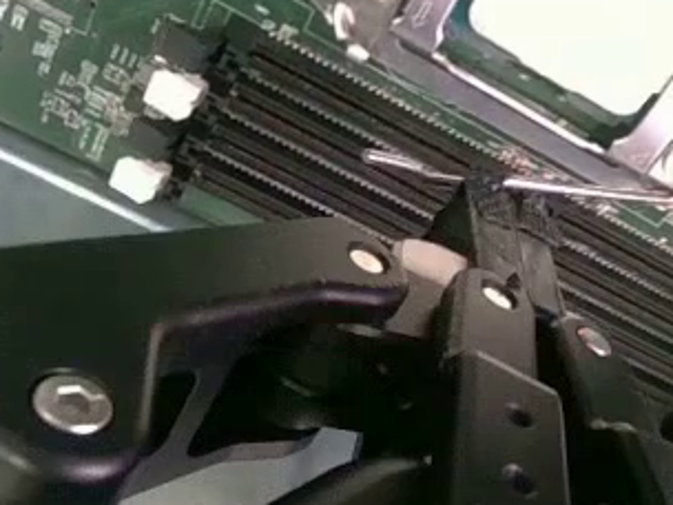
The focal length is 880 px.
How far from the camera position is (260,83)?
0.18 metres

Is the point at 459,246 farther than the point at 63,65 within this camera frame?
No

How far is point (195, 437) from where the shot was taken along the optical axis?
102 mm

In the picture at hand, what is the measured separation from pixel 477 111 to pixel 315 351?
8.6 cm

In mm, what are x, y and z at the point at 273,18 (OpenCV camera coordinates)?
(-12, -45, 173)

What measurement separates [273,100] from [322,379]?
8.4 cm

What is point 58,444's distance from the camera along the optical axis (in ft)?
0.22

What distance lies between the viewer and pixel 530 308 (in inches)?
4.76

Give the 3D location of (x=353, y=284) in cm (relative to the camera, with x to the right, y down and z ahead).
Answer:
(0.2, 0.4, 10.5)

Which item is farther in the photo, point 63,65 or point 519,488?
point 63,65

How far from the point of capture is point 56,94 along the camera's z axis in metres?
0.19

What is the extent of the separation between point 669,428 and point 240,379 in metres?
0.06

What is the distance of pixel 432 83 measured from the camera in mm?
173

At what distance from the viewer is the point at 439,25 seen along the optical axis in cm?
16.1

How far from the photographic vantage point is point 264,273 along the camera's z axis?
99 mm

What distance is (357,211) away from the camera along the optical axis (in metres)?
0.19

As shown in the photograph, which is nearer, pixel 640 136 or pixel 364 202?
pixel 640 136

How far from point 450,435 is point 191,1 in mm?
117

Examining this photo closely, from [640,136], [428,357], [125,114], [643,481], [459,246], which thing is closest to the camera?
[643,481]

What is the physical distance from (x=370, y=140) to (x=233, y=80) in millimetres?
30

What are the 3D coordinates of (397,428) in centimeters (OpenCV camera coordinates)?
(0.7, 2.1, 10.5)

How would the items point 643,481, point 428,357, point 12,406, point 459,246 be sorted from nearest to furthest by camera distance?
point 12,406, point 643,481, point 428,357, point 459,246

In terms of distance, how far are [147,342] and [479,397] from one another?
0.03 metres
